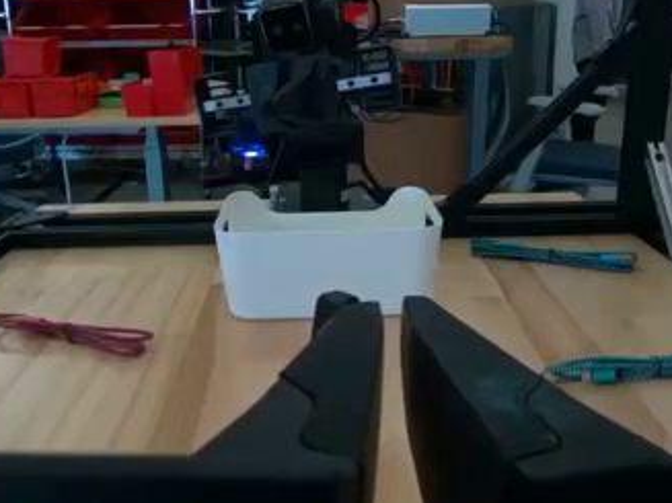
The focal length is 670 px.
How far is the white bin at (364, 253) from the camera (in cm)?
55.9
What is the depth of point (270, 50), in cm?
57.0
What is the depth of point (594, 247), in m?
0.732
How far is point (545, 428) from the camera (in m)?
0.064
